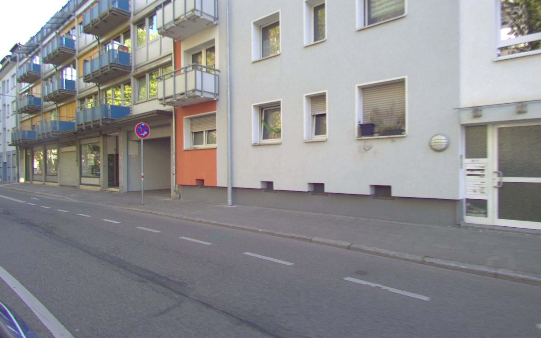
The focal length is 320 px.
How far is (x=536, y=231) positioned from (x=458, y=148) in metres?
2.08

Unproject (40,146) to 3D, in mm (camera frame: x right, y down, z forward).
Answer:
(-20333, -1919, 27888)

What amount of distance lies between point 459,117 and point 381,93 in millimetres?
1980

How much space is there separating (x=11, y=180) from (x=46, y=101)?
17471 mm

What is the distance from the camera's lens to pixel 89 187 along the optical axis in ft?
67.8

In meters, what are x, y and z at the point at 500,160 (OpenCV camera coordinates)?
(4.81, -0.18, 6.71)

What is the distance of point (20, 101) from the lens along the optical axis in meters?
28.8

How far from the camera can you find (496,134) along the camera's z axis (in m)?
6.73

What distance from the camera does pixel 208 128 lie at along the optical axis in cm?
1272

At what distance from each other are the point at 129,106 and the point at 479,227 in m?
16.1

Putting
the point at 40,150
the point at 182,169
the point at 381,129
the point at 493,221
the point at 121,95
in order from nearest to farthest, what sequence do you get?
1. the point at 493,221
2. the point at 381,129
3. the point at 182,169
4. the point at 121,95
5. the point at 40,150

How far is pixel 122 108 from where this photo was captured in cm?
1623

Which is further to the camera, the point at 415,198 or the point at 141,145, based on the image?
the point at 141,145

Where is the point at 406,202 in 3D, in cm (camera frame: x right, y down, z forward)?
(326, 78, 767)

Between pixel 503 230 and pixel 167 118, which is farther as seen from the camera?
pixel 167 118

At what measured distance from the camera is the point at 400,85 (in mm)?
7910

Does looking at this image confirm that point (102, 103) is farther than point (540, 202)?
Yes

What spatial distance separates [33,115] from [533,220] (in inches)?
1401

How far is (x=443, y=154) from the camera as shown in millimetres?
6961

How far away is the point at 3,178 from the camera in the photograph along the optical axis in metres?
38.2

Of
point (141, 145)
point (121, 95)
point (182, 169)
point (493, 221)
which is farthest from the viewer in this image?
point (121, 95)

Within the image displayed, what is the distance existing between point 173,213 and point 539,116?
967cm

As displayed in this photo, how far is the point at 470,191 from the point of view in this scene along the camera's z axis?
7070 millimetres
